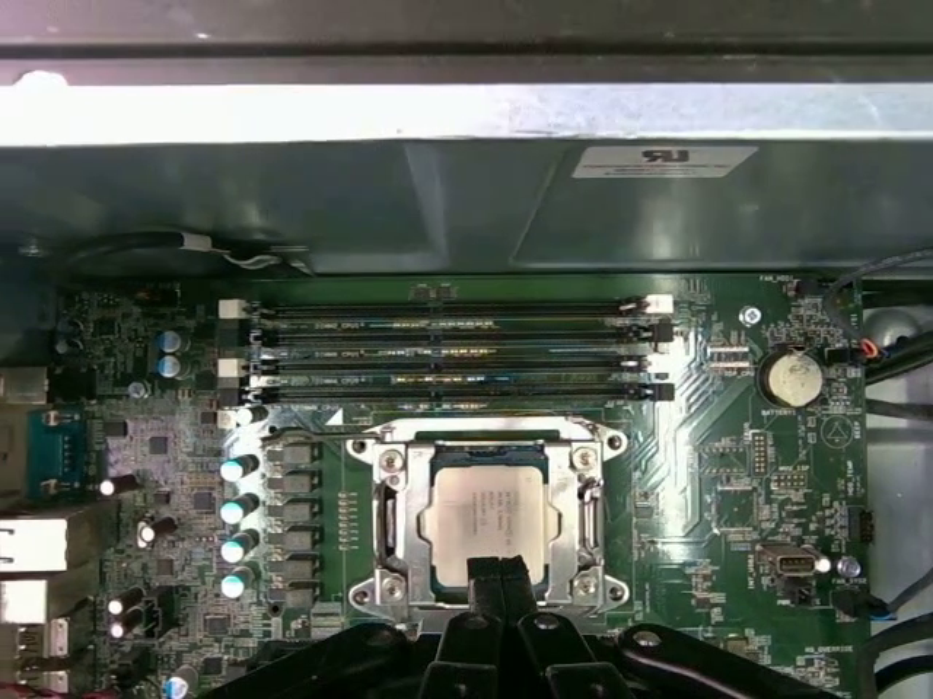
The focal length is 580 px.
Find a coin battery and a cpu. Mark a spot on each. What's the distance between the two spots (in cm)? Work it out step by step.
Coin battery: pixel (790, 379), depth ≈ 21.0 cm
Cpu: pixel (489, 510), depth ≈ 20.5 cm
Offset in the image plane ≈ 12.0 cm
Depth offset = 21.0 - 20.5 = 0.5 cm
Total distance = sqrt(offset in the image plane^2 + depth offset^2) = sqrt(12.0^2 + 0.5^2) = 12.0 cm
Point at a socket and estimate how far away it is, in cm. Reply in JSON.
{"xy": [382, 510], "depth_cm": 20.9}
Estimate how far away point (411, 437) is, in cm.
21.2
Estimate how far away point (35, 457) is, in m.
0.201
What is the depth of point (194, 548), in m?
0.212
